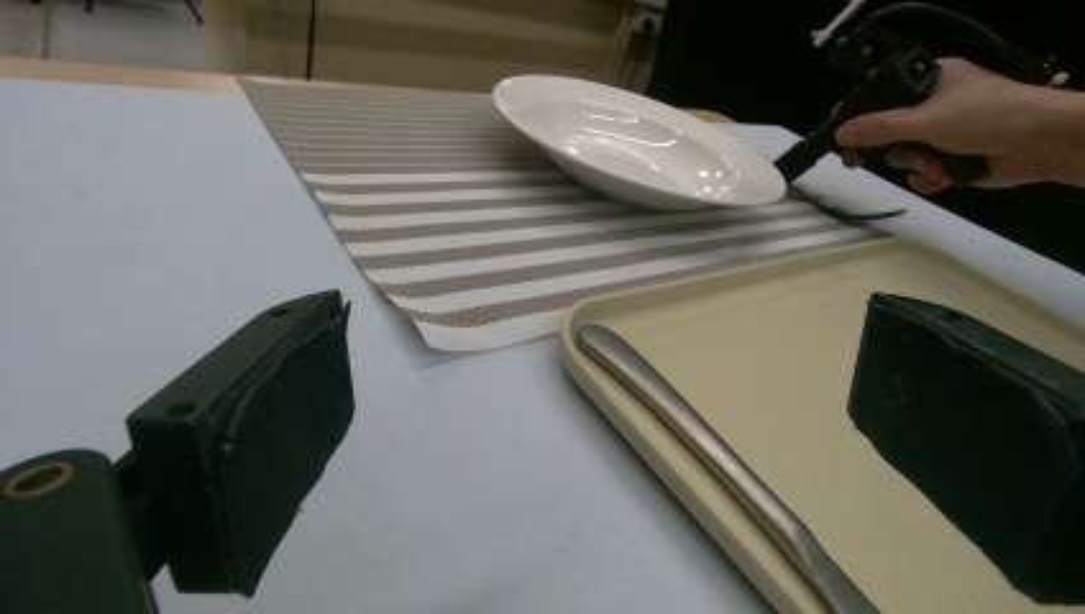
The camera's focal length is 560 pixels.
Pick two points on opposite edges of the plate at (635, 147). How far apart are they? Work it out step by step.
True size ≈ 19.1 cm
Edges: (494, 96), (769, 201)
Size in the image = √((769 - 494)² + (201 - 96)²) = 294 px
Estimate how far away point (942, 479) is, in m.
0.08
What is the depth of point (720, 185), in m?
0.40
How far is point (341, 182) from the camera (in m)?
0.29
